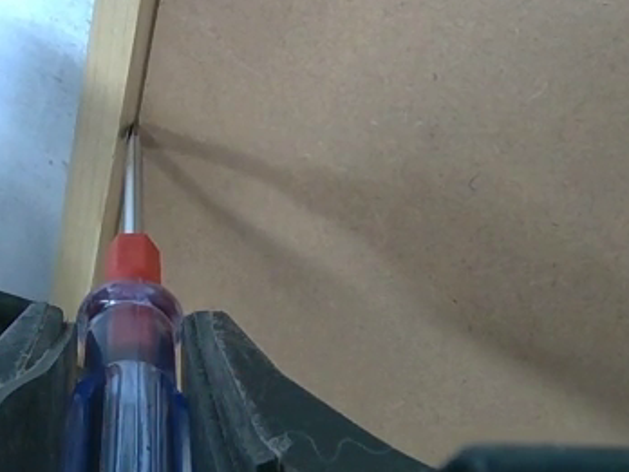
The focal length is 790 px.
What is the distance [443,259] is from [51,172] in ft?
0.417

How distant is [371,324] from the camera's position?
8.09 inches

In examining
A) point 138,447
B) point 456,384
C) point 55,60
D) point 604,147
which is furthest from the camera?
point 55,60

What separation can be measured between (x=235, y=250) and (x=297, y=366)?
3.5 centimetres

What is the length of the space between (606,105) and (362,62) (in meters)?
0.052

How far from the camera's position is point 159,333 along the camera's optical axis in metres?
0.129

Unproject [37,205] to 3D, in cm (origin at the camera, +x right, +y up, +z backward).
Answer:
(-9.2, 1.0, -24.9)

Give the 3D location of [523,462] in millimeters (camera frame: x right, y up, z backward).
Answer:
(9, -10, -36)

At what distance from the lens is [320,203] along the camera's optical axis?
0.669ft

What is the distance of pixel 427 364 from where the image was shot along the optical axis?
0.202 m

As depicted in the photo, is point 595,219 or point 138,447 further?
point 595,219

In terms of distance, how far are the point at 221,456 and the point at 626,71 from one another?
12.9 cm

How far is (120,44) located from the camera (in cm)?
21.0

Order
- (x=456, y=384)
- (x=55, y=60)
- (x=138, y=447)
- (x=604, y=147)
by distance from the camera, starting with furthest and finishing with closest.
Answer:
(x=55, y=60) > (x=456, y=384) > (x=604, y=147) > (x=138, y=447)

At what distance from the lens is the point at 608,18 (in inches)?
6.75

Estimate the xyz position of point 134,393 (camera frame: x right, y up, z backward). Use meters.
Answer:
(-0.027, -0.024, -0.115)

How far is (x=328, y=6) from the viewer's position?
192mm

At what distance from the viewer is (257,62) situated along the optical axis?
0.202 meters

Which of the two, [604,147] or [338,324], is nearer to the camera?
[604,147]

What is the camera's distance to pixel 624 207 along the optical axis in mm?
178

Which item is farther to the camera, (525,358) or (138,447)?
(525,358)

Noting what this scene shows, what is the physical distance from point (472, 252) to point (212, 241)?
6.9 cm

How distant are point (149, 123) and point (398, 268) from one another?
0.260 ft
